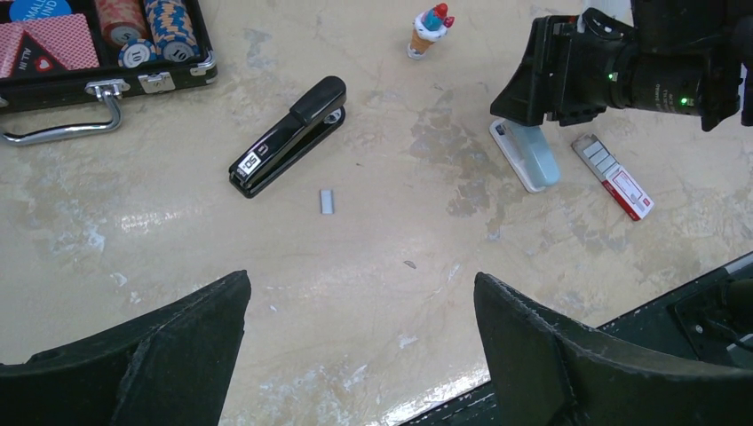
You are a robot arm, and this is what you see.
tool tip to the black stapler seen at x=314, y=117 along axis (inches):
9.6
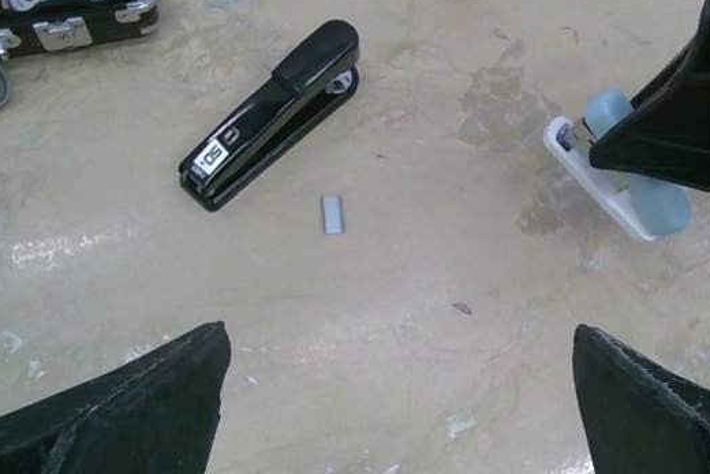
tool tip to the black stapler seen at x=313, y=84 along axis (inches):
9.6
